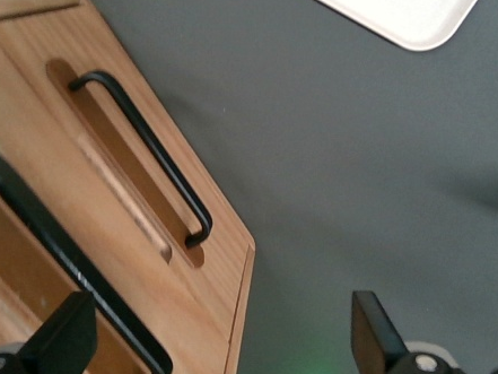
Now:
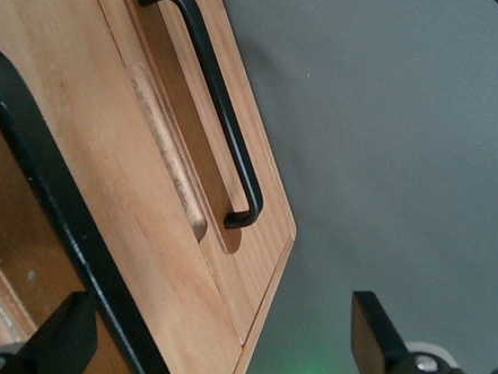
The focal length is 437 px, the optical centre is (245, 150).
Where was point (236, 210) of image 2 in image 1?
[193, 232]
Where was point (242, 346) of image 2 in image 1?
[228, 341]
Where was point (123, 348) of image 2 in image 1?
[124, 333]
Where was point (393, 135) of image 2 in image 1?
[305, 138]
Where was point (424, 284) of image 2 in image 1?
[371, 254]
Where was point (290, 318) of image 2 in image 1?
[275, 323]
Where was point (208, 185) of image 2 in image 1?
[164, 217]
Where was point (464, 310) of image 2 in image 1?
[410, 265]
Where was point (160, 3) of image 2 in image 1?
[87, 85]
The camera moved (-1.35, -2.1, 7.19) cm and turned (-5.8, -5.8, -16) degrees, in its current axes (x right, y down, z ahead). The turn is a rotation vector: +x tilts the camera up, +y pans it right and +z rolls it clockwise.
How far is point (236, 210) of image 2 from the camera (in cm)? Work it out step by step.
Same point in image 1: (193, 232)
Lens distortion: small
Corrected for the turn = (193, 232) rotated by (5.8, 5.8, 16) degrees = (223, 176)
Disparity in y = 176 − 210 = -34 px
Pixels from centre = 176 − 150 = 26 px
Depth = (focal length × move down − pixels from centre × move ahead) ÷ disparity = (437 × (-2.1) − 26 × 7.19) ÷ (-34) = (-917.7 − 186.94) ÷ (-34) = -1104.64 ÷ (-34) = 32.5 cm
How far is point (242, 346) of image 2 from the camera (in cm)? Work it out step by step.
Same point in image 1: (228, 341)
Lens distortion: small
Corrected for the turn = (228, 341) rotated by (5.8, 5.8, 16) degrees = (228, 285)
Disparity in y = 285 − 346 = -61 px
Pixels from centre = 285 − 150 = 135 px
Depth = (focal length × move down − pixels from centre × move ahead) ÷ disparity = (437 × (-2.1) − 135 × 7.19) ÷ (-61) = (-917.7 − 970.65) ÷ (-61) = -1888.35 ÷ (-61) = 31.0 cm
